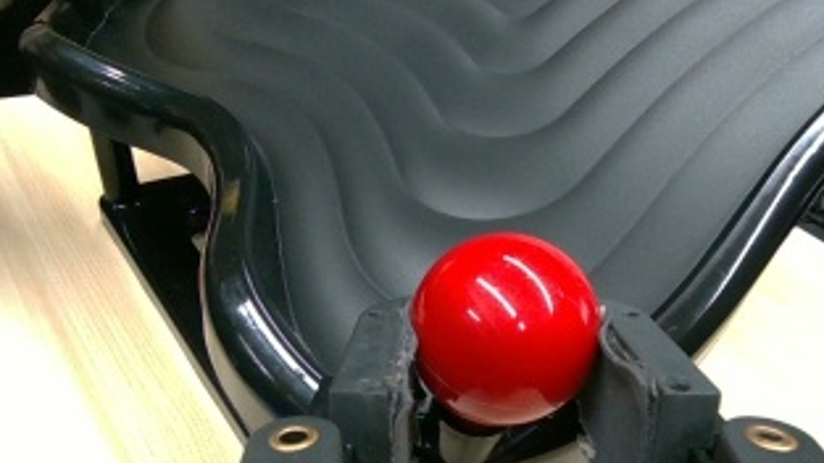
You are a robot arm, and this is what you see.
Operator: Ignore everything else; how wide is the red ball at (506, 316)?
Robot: Around 2.8cm across.
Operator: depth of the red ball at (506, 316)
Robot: Its depth is about 8.4cm.
